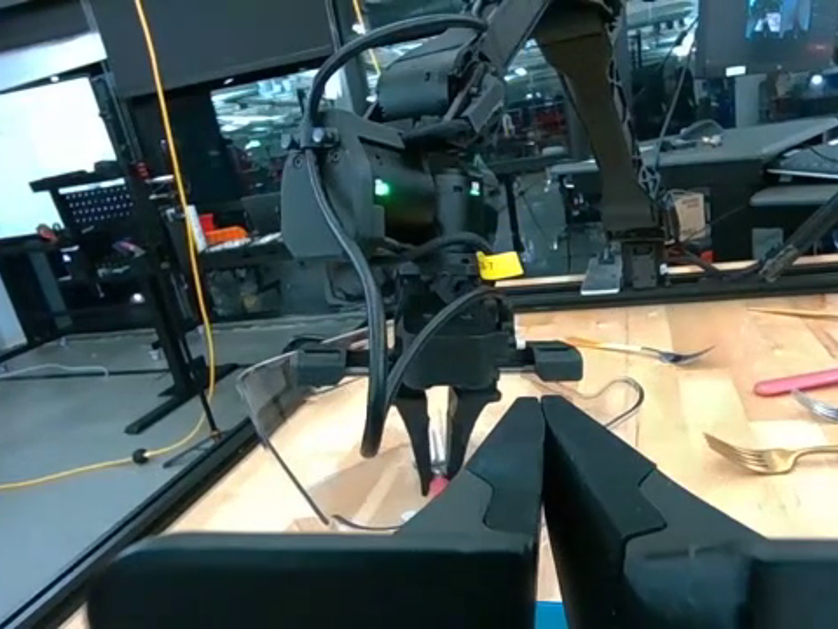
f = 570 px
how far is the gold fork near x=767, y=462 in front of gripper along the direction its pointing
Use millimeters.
233
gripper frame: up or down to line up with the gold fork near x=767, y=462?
down
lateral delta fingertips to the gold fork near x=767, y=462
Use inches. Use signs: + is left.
-7.2
